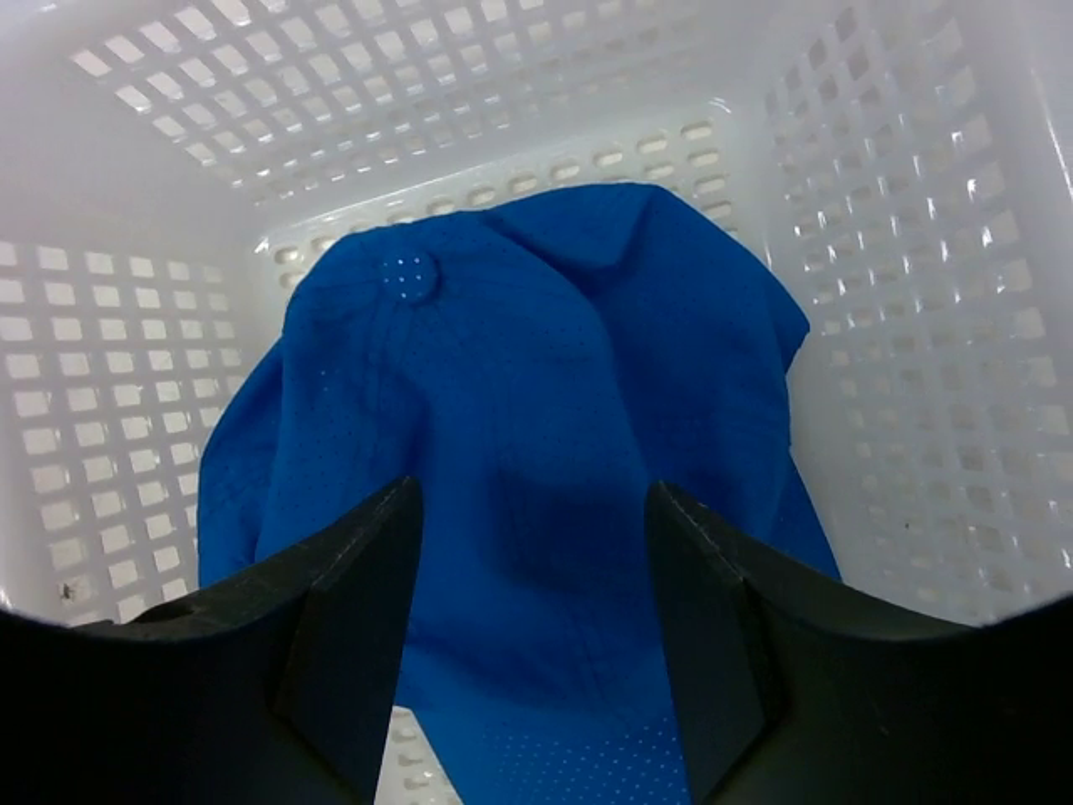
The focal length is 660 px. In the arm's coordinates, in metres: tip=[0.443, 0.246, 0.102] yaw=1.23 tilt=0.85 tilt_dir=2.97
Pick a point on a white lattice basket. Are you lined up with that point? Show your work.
White lattice basket: pixel (191, 143)
Where the gripper would land if lowered vertically: (537, 469)
Offset right in the picture: about -0.112 m
Offset up in the picture: about 0.096 m
Picture right, in the arm's axes = (cos(yaw), sin(yaw)) = (cos(1.23), sin(1.23)) = (0.334, 0.942)
Picture up, in the arm's axes = (-sin(yaw), cos(yaw)) = (-0.942, 0.334)
Move = offset right * picture right + offset up * picture up = -0.112 * (0.334, 0.942) + 0.096 * (-0.942, 0.334) = (-0.128, -0.073) m
Target = tip + move = (0.443, 0.246) + (-0.128, -0.073) = (0.315, 0.173) m
Distance to move = sqrt((-0.128)^2 + (-0.073)^2) = 0.147 m
Lined up (within 0.02 m)? 0.147 >= 0.02, so no
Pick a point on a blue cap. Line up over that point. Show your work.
Blue cap: pixel (549, 353)
Where the gripper would land if lowered vertically: (537, 469)
Offset right in the picture: about 0.003 m
Offset up in the picture: about 0.031 m
Picture right, in the arm's axes = (cos(yaw), sin(yaw)) = (cos(1.23), sin(1.23)) = (0.334, 0.942)
Picture up, in the arm's axes = (-sin(yaw), cos(yaw)) = (-0.942, 0.334)
Move = offset right * picture right + offset up * picture up = 0.003 * (0.334, 0.942) + 0.031 * (-0.942, 0.334) = (-0.028, 0.013) m
Target = tip + move = (0.443, 0.246) + (-0.028, 0.013) = (0.415, 0.259) m
Distance to move = sqrt((-0.028)^2 + 0.013^2) = 0.031 m
Lined up before moving (within 0.02 m)? 0.031 >= 0.02, so no
